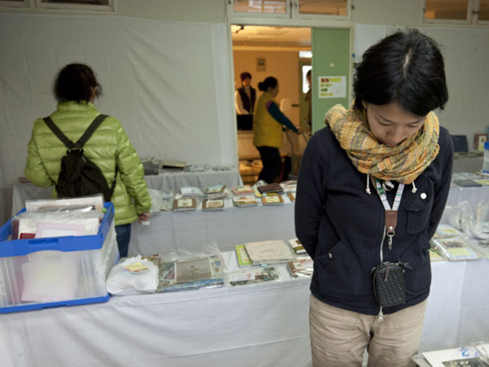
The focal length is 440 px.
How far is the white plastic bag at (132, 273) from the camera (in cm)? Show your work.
Edges: (106, 280), (159, 280)
Physical size ≈ 22.3 cm
Apparent size = 159 - 106 = 53 px
Distance = focal length × physical size / apparent size = 440 × 22.3 / 53 = 185.1 cm
